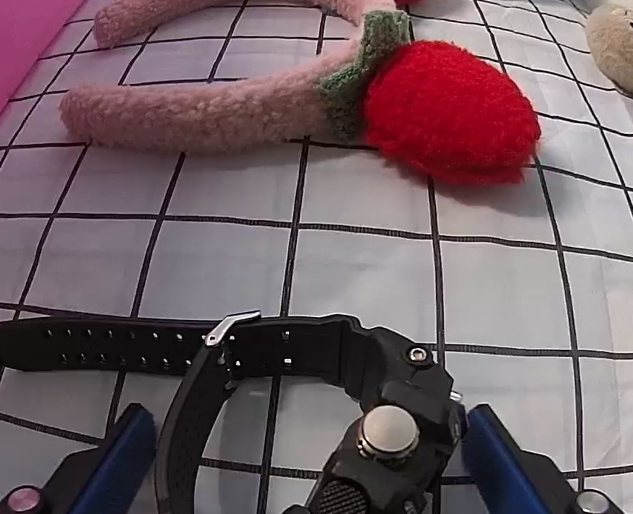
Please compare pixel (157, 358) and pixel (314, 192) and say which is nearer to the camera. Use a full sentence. The nearer to the camera, of pixel (157, 358) and pixel (314, 192), is pixel (157, 358).
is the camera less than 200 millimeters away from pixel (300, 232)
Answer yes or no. Yes
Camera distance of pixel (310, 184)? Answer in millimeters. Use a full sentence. In this image, the depth of pixel (310, 184) is roughly 159 millimeters.
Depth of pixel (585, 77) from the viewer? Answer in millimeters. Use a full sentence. The photo places pixel (585, 77) at a depth of 210 millimeters.
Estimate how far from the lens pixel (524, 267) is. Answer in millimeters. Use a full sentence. Pixel (524, 267) appears at a camera distance of 143 millimeters.
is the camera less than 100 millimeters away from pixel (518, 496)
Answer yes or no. Yes
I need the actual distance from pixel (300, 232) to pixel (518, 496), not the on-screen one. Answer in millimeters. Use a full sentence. The actual distance between pixel (300, 232) and pixel (518, 496) is close to 105 millimeters.
